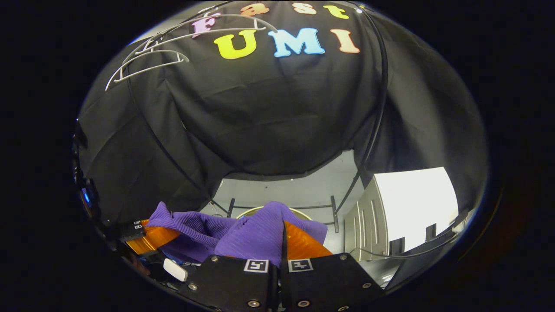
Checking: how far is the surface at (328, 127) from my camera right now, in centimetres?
113.7
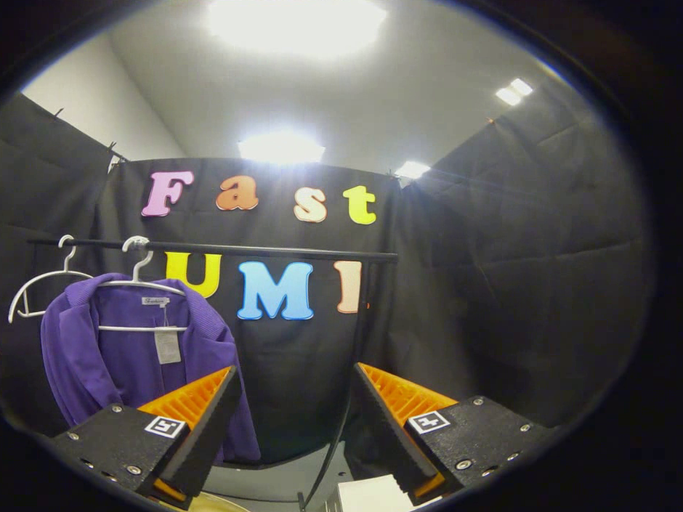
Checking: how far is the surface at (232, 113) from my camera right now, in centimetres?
246.3
